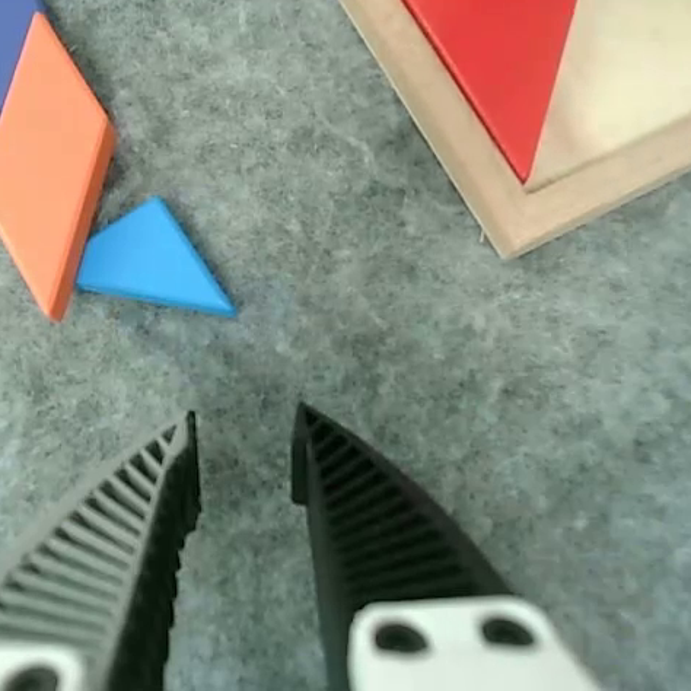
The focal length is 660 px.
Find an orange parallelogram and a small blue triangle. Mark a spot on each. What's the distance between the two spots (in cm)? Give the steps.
Orange parallelogram: pixel (40, 188), depth ~ 14.6 cm
Small blue triangle: pixel (143, 260), depth ~ 15.0 cm
Offset across the image ~ 2.7 cm
Depth offset = 15.0 - 14.6 = 0.4 cm
Distance = sqrt(offset across the image**2 + depth offset**2) = sqrt(2.7**2 + 0.4**2) = 2.7 cm
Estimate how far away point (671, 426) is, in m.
0.146
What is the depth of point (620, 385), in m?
0.148
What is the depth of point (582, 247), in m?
0.156
